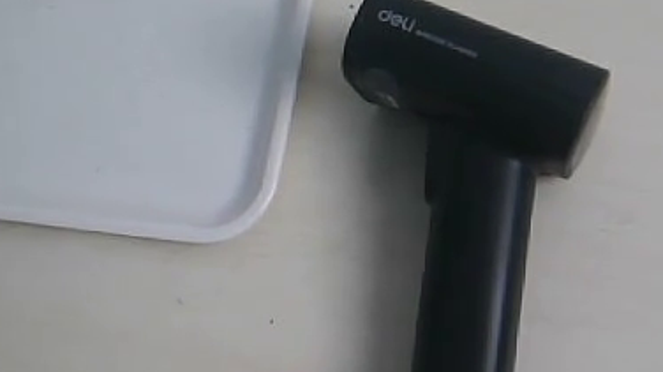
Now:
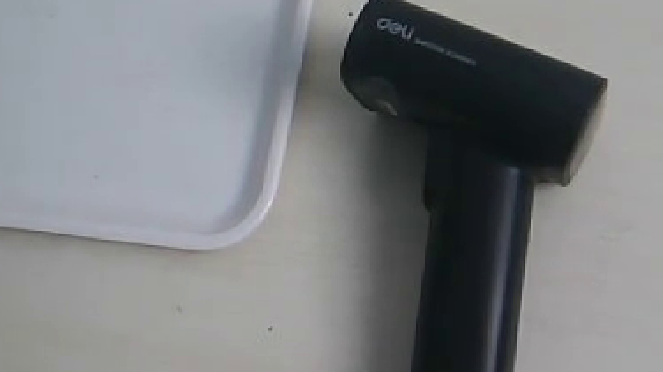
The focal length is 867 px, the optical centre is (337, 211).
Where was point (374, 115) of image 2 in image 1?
[375, 107]
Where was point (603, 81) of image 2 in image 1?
[606, 73]
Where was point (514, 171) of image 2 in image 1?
[515, 164]
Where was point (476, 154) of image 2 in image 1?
[478, 146]
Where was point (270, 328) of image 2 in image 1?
[271, 321]
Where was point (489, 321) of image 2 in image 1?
[490, 314]
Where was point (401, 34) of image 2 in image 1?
[402, 26]
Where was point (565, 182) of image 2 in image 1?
[566, 175]
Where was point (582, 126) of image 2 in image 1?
[584, 118]
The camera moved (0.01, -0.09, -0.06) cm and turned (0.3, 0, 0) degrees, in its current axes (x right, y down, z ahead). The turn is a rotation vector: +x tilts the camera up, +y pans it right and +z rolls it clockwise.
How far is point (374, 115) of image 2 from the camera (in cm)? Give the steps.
In image 1: (375, 107)
Lens distortion: small
Without the rotation = (375, 107) rotated by (-0.3, 0, 0) degrees = (375, 112)
Disparity in y = 112 − 115 = -3 px, too small to triangulate
Depth ≈ 39.1 cm
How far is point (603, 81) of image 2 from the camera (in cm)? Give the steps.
In image 1: (606, 73)
Lens distortion: small
Without the rotation = (606, 73) rotated by (-0.3, 0, 0) degrees = (606, 78)
Disparity in x = 606 − 603 = 3 px, too small to triangulate
Depth ≈ 31.2 cm
